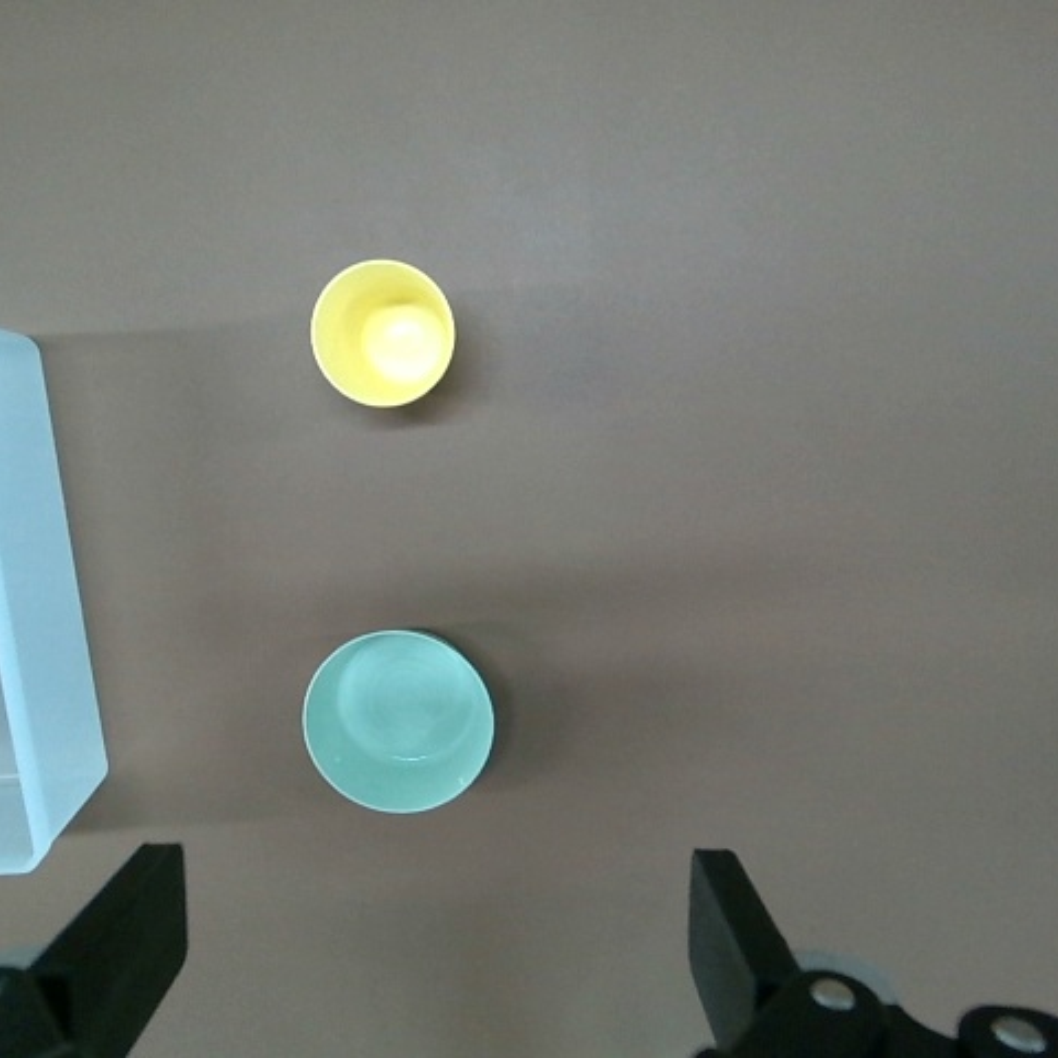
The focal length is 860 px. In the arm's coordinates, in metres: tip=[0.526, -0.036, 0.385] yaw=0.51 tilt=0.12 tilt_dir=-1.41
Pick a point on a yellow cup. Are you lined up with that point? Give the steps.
Yellow cup: at (384, 325)
Spot straight below the gripper: (505, 510)
Gap right in the image ≈ -0.074 m
Gap up in the image ≈ 0.118 m
Image right, in the arm's axes = (cos(yaw), sin(yaw)) = (cos(0.51), sin(0.51)) = (0.873, 0.488)
Image up, in the arm's axes = (-sin(yaw), cos(yaw)) = (-0.488, 0.873)
Move = gap right × image right + gap up × image up = -0.074 × (0.873, 0.488) + 0.118 × (-0.488, 0.873) = (-0.122, 0.067) m
Goal = tip + move = (0.526, -0.036) + (-0.122, 0.067) = (0.404, 0.031) m
Length of the move = √((-0.122)² + 0.067²) = 0.139 m
Lined up (within 0.02 m)? 0.139 ≥ 0.02, so no
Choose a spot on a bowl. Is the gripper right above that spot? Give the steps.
Bowl: at (397, 710)
Spot straight below the gripper: (505, 510)
Gap right in the image ≈ -0.076 m
Gap up in the image ≈ -0.138 m
Image right, in the arm's axes = (cos(yaw), sin(yaw)) = (cos(0.51), sin(0.51)) = (0.873, 0.488)
Image up, in the arm's axes = (-sin(yaw), cos(yaw)) = (-0.488, 0.873)
Move = gap right × image right + gap up × image up = -0.076 × (0.873, 0.488) + (-0.138) × (-0.488, 0.873) = (0.001, -0.158) m
Goal = tip + move = (0.526, -0.036) + (0.001, -0.158) = (0.527, -0.194) m
Length of the move = √(0.001² + (-0.158)²) = 0.158 m
Lined up (within 0.02 m)? 0.158 ≥ 0.02, so no
